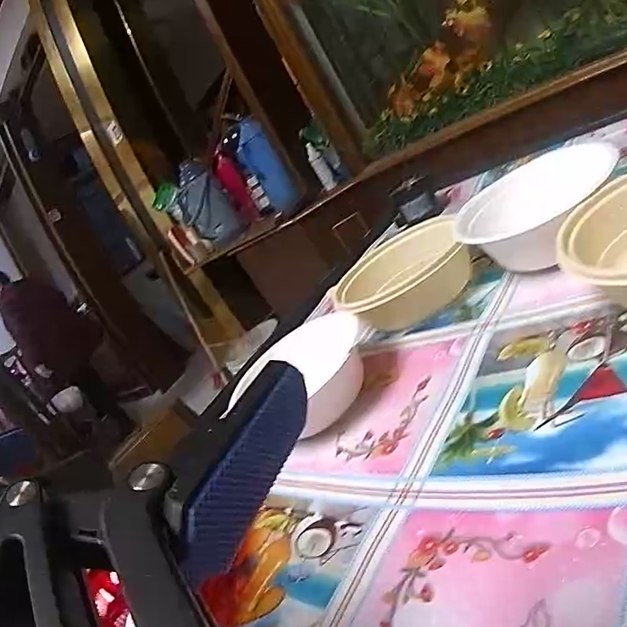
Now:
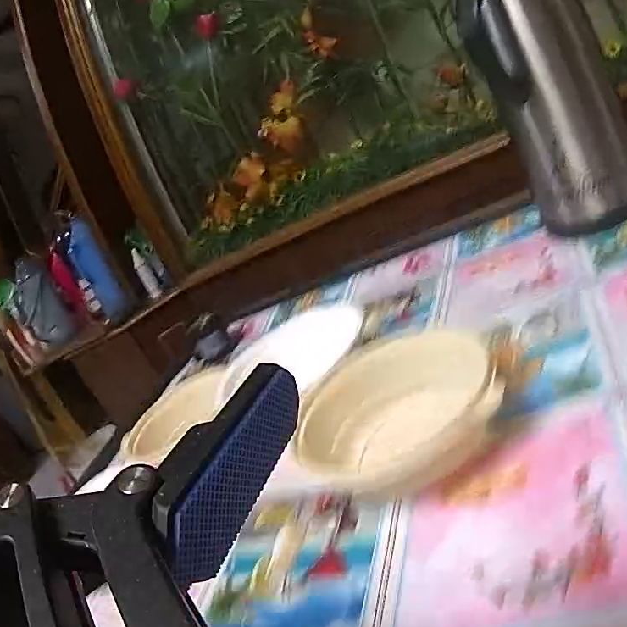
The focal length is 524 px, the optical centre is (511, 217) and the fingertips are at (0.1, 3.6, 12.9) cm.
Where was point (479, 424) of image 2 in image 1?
out of view
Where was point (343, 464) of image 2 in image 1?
[623, 274]
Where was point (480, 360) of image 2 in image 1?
out of view
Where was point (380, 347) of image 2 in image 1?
out of view
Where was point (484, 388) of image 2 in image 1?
out of view
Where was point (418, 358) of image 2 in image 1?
out of view
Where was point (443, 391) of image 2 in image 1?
out of view
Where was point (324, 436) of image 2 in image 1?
[595, 253]
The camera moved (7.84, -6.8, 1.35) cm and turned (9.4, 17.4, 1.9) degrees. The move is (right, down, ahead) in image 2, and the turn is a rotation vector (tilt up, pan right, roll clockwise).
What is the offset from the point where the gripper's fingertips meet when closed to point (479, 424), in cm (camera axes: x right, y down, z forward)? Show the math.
Same point in image 1: out of view, so can't triangulate
Depth by eye ≈ 28.9 cm
Right of the camera ≈ -1.9 cm
Down from the camera ≈ 12.1 cm
From the fingertips = (right, down, depth) - fingertips = (-1.9, 12.1, 28.9) - (0.1, 3.6, 12.9) = (-2.0, 8.5, 16.0) cm
Is that point where the fingertips would close? no
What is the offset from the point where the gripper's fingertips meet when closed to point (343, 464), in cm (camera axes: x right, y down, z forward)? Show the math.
Same point in image 1: (623, 274)
Lens distortion: too large to triangulate
Depth by eye ≈ 31.5 cm
Right of the camera ≈ -11.5 cm
Down from the camera ≈ 16.9 cm
From the fingertips = (right, down, depth) - fingertips = (-11.5, 16.9, 31.5) - (0.1, 3.6, 12.9) = (-11.6, 13.3, 18.6) cm
Is that point where the fingertips would close? no
